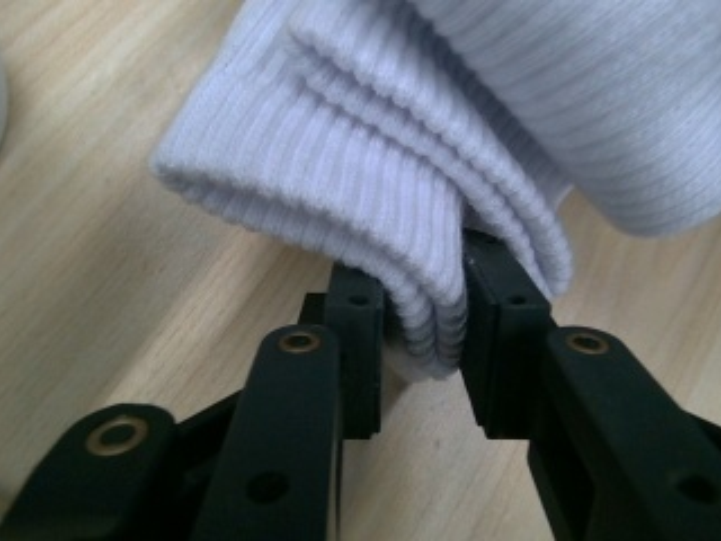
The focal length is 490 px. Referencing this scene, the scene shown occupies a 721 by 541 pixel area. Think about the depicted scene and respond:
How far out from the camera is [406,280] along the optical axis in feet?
0.22

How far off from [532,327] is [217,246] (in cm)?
7.2

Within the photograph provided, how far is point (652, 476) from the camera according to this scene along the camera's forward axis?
0.04 meters

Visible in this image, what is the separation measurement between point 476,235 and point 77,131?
3.44 inches

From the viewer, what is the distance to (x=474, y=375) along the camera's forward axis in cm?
7.1

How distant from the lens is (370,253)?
6.6cm

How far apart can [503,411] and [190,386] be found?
0.07 meters

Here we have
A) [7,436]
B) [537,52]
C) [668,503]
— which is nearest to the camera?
[668,503]

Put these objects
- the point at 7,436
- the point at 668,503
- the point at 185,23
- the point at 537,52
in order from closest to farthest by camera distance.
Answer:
the point at 668,503 < the point at 537,52 < the point at 7,436 < the point at 185,23

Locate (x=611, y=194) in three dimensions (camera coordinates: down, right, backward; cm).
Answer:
(-1.2, 3.9, -7.3)

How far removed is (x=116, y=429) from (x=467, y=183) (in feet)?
0.18

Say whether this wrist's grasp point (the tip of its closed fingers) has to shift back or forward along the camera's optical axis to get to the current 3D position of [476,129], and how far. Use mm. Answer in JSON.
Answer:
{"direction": "back", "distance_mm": 36}

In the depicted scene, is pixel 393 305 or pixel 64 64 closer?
pixel 393 305

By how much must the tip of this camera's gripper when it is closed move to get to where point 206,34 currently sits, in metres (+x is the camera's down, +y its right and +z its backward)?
(-0.058, -0.052, -0.006)

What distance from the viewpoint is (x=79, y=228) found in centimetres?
10.4

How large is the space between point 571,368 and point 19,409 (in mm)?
99

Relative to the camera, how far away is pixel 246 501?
3.7 centimetres

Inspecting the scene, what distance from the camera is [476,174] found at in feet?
0.25

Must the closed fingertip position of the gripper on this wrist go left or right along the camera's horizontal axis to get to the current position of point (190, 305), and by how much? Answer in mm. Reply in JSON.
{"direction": "left", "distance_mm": 51}

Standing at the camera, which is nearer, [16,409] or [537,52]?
[537,52]

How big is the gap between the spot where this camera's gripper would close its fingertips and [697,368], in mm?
80

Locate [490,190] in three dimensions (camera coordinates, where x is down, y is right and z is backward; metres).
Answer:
(-0.013, 0.020, -0.076)

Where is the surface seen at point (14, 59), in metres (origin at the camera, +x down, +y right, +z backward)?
(-0.045, -0.074, -0.108)

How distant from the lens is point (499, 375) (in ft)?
0.21

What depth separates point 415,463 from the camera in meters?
0.11

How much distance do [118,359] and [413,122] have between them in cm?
7.5

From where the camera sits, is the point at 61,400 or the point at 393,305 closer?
the point at 393,305
